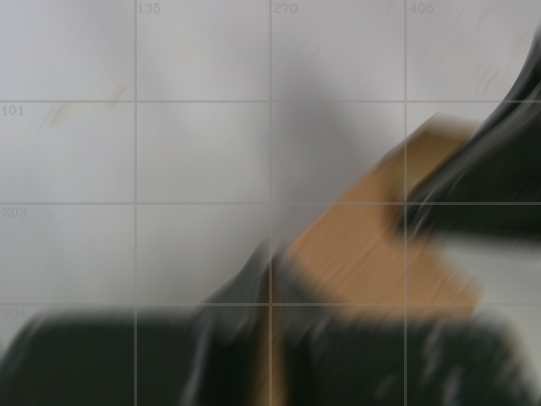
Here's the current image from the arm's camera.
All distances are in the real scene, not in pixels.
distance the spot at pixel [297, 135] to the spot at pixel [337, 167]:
4.2 cm
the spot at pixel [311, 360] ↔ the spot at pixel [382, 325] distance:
0.8 cm
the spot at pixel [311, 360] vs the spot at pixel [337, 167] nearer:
the spot at pixel [311, 360]
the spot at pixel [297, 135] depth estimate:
27.9 cm
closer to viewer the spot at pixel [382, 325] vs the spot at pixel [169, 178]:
the spot at pixel [382, 325]
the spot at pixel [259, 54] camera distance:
30.6 cm
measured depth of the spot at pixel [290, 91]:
29.5 cm
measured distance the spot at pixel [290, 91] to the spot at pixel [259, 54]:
4.8 cm
